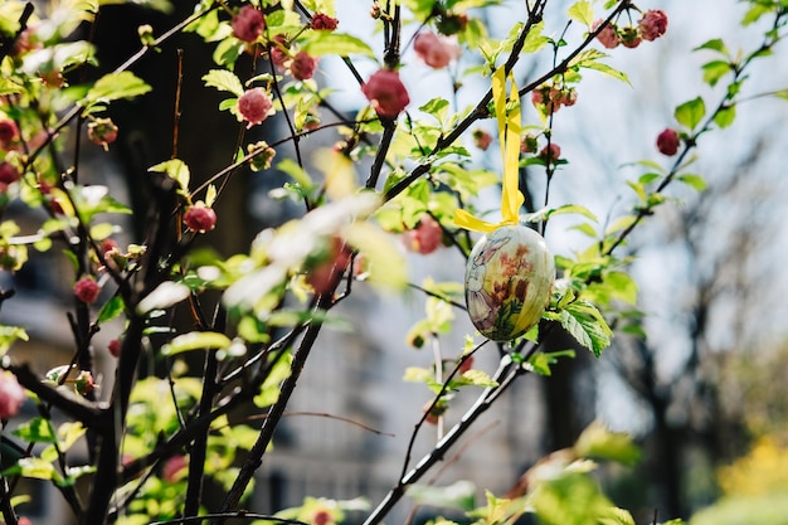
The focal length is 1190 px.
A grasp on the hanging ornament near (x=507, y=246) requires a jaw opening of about 4.2 cm.
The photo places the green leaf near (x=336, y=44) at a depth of 57.3 cm.
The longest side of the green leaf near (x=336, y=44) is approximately 3.2 cm.
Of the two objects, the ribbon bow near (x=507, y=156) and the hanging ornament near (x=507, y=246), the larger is the hanging ornament.
